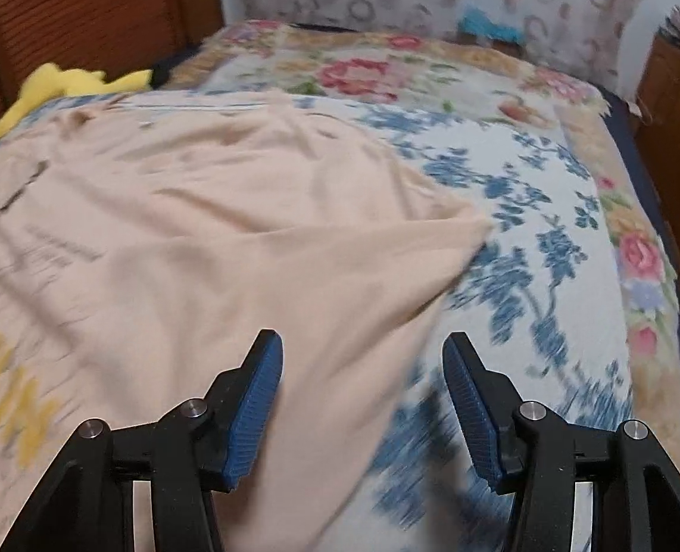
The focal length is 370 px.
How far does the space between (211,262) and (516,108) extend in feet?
3.036

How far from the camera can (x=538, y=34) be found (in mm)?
1303

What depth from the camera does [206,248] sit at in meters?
0.180

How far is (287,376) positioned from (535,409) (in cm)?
9.6

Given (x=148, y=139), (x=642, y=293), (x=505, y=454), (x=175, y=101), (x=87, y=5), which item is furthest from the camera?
(x=87, y=5)

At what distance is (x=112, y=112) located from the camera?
0.293 metres

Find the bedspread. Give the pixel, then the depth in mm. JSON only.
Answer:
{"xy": [543, 230], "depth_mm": 183}

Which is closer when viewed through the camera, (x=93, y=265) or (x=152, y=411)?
(x=152, y=411)

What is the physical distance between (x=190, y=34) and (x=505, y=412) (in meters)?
1.516

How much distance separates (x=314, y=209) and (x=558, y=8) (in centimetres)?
186.7

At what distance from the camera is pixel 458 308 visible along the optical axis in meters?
0.159

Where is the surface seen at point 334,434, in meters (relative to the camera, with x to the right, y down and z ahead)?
(-0.003, 0.059, 0.128)

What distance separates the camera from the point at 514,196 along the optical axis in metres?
0.199

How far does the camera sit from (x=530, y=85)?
89.4cm

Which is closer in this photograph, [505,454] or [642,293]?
[505,454]

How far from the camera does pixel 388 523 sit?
0.108 m

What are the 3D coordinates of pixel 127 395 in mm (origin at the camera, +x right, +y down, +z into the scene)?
(-93, 54, 135)

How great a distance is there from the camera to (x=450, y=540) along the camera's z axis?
0.335ft
